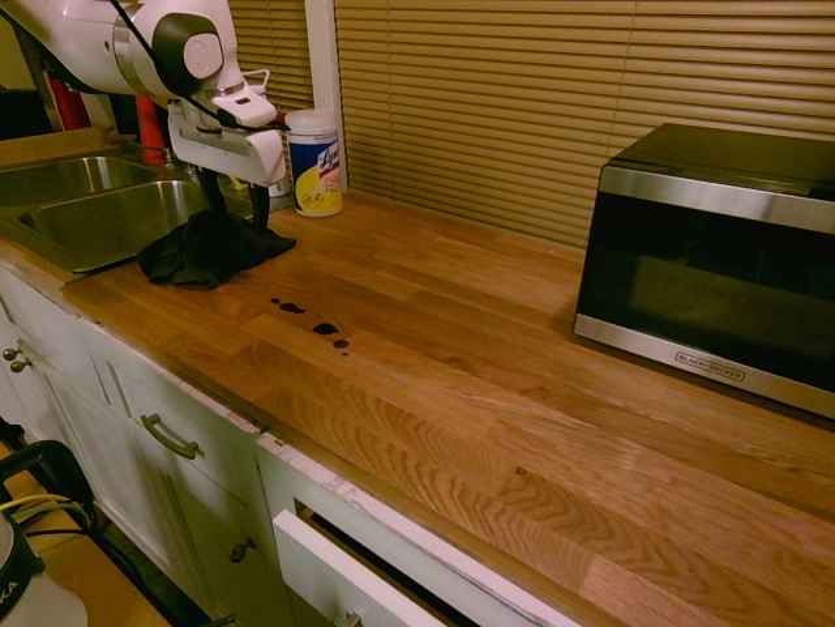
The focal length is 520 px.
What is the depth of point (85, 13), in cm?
55.2
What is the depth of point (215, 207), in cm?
81.3
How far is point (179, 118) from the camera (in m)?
0.733
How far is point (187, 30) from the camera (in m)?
0.554
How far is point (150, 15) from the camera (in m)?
0.539
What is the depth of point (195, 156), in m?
0.760
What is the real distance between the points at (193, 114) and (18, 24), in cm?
19.0
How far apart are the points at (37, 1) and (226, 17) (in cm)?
19.4
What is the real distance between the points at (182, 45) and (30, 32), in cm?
15.2
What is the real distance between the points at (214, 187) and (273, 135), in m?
0.168
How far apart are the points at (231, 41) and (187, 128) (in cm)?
15.5
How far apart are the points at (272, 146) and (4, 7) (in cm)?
29.0
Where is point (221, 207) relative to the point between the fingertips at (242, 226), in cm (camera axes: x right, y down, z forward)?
-3.4, -3.1, 0.1
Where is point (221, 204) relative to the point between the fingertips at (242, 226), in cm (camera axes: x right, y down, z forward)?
-3.3, -3.5, -0.1
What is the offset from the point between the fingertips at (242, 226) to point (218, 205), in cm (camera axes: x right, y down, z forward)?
-3.6, -3.2, -0.4
